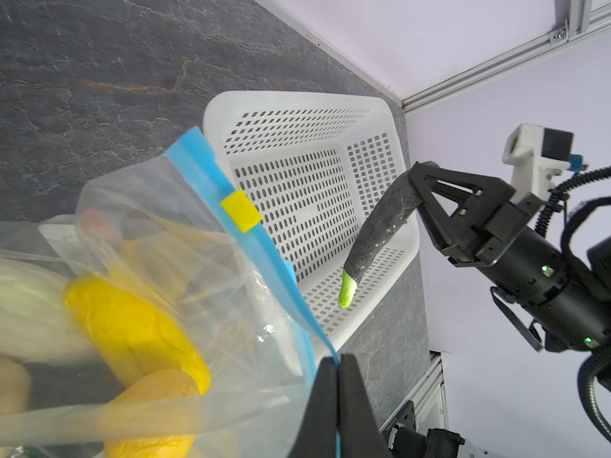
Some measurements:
Find the depth of the spot at pixel (381, 157). Roughly is fine.
Approximately 18 inches.
How far is the white basket seen at (215, 115) from where the picture was taken? Roughly is fine.
It's roughly 9 inches from the lens.
Is the spot at pixel (333, 301) farther from the camera than the spot at pixel (555, 83), or is it the other way around?
It would be the spot at pixel (555, 83).
Please report the distance between the lens and the spot at pixel (30, 215). Roughly is fine.
About 9 inches.
Camera distance of the spot at pixel (128, 125)? Roughly is fine.
Estimated at 11 inches.
I want to know how far the white basket seen at (215, 115) is from the spot at pixel (128, 125). Roughly is fine.
That's roughly 4 inches.
Which of the spot at pixel (370, 322) and the spot at pixel (584, 338) is at the front, depth-wise?
I'd say the spot at pixel (584, 338).
